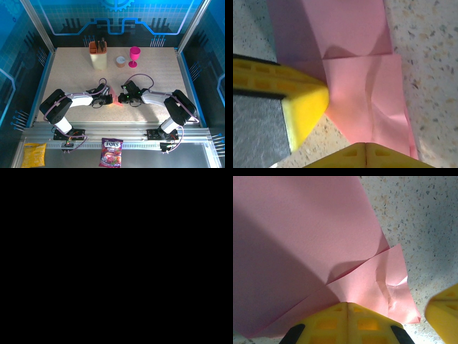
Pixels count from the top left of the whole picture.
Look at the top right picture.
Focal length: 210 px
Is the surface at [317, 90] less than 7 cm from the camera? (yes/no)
no

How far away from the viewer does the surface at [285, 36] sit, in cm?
Roughly 16.2 cm.

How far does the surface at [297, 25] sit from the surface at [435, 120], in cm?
That's roughly 11.2 cm.

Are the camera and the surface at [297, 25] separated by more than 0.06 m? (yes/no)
yes

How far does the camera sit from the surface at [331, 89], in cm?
Somewhere near 13.7 cm.

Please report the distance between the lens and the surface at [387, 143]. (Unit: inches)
The depth is 4.6 in.

